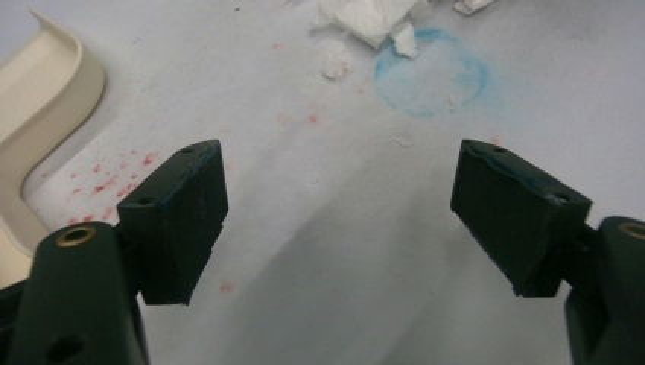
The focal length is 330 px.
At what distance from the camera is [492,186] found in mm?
83

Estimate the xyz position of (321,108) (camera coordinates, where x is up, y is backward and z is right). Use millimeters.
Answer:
(32, -143, 0)

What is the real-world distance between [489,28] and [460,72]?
28mm

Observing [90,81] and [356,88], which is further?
[90,81]

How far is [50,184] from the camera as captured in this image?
15.5cm

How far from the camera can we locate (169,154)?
0.148 metres

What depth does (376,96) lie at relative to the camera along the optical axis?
5.50 inches

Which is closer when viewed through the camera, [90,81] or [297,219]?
[297,219]

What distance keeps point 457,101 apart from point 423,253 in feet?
0.208

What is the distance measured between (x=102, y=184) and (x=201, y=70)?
73 millimetres

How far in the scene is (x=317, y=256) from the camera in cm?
11.4

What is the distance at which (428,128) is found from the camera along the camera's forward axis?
0.128 meters

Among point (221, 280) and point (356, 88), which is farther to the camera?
point (356, 88)

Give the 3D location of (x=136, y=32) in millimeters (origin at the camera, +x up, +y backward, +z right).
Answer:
(90, -197, -112)

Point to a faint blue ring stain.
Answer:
(434, 72)

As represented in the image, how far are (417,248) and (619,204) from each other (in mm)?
64

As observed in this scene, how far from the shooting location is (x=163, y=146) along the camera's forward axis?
5.96 inches

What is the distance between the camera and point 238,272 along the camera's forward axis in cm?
11.7
